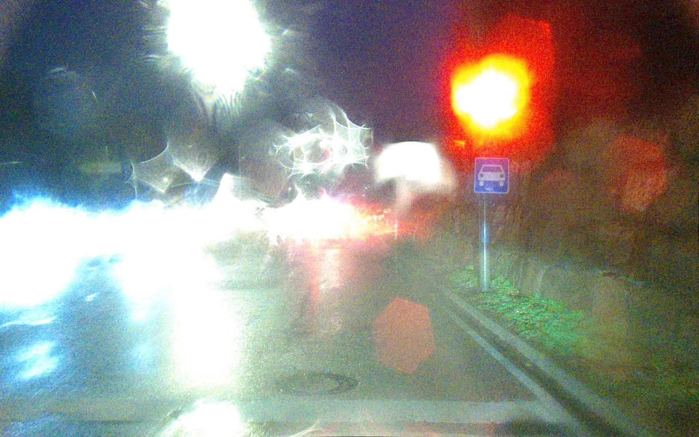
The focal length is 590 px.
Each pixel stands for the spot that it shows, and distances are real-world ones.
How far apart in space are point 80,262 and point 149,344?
13649mm

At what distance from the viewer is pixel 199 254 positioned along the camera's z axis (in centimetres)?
2113

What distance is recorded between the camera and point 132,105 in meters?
19.5

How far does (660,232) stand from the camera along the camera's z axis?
19.5ft

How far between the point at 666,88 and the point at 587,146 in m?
11.3

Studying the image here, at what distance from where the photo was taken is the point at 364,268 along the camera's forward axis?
16.9 metres

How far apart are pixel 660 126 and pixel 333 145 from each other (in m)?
65.7

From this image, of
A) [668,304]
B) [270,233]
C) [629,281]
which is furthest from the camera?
[270,233]

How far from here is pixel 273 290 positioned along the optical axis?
457 inches

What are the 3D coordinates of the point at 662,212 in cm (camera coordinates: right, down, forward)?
(308, -2, 590)

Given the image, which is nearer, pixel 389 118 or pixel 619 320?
pixel 619 320

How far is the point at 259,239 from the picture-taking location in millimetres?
30359

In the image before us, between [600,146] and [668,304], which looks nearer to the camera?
[668,304]

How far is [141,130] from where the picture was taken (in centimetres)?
1961

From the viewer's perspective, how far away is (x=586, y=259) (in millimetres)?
7459

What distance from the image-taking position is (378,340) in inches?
296

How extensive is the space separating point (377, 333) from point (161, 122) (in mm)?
14721

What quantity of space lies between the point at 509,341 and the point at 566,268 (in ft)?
5.06

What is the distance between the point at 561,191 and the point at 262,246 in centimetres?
1787

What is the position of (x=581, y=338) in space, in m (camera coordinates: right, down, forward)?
(2.42, 1.26, 6.29)

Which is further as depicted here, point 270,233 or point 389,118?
point 270,233

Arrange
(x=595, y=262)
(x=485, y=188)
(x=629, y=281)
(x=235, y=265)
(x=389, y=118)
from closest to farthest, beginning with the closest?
(x=629, y=281)
(x=595, y=262)
(x=485, y=188)
(x=235, y=265)
(x=389, y=118)

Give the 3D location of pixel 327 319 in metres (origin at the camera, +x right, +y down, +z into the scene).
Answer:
(-0.40, 1.45, 8.55)
